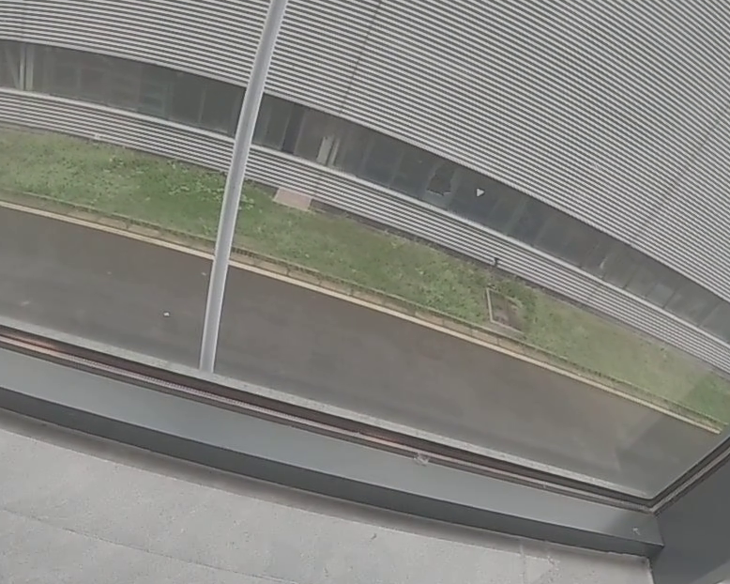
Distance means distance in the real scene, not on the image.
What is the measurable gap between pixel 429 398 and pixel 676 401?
337 mm

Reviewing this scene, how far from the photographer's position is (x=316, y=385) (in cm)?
58.9

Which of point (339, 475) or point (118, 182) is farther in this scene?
point (339, 475)

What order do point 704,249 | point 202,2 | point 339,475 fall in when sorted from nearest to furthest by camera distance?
point 202,2 < point 704,249 < point 339,475

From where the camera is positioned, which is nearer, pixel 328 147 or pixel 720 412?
pixel 328 147

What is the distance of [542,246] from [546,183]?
0.212ft

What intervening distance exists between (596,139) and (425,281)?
212 millimetres

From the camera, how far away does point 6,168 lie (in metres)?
0.456

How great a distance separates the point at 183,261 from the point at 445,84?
306 millimetres

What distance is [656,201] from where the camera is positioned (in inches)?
16.99

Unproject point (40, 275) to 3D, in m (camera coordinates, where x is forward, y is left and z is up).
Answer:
(0.524, 0.374, 0.036)

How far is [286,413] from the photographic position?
596 millimetres

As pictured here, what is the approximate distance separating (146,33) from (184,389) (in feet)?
1.273

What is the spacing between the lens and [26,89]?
41.4cm

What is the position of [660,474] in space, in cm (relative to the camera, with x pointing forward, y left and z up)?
(63.8, -46.1, -26.5)

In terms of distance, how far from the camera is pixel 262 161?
450 mm

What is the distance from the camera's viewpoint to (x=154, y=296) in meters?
0.533

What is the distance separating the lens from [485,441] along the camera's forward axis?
624 mm

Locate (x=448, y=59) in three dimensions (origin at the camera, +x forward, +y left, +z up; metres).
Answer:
(0.391, -0.064, 0.191)

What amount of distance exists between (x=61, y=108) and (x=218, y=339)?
29.2cm

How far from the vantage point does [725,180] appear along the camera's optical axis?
0.408 meters

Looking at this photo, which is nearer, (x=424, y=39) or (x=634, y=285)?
(x=424, y=39)

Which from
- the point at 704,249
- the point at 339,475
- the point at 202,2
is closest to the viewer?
the point at 202,2
